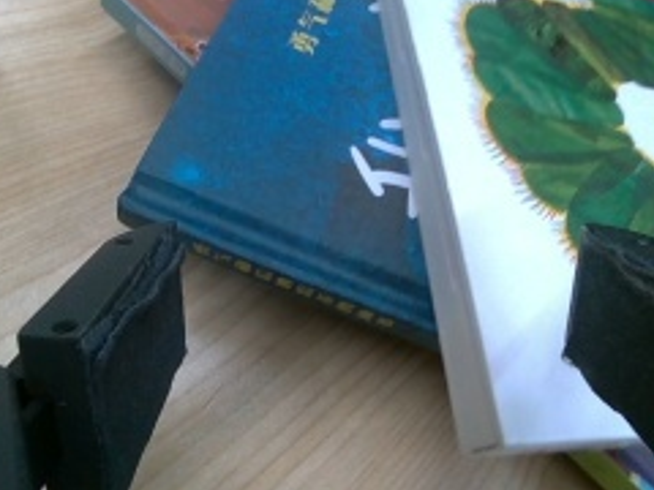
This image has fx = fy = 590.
Euclidean the spot at pixel (x=9, y=77)–the dark blue hardback at (x=301, y=159)	3.5 inches
the spot at pixel (x=309, y=401) observed depth	5.7 inches
depth to the spot at pixel (x=164, y=439)	5.2 inches
the dark blue hardback at (x=301, y=159) depth	5.6 inches
camera range to the spot at pixel (x=491, y=74)	6.4 inches
sensor-to-spot at pixel (x=535, y=153) distance	5.9 inches
camera depth of the spot at pixel (x=464, y=475)	5.8 inches
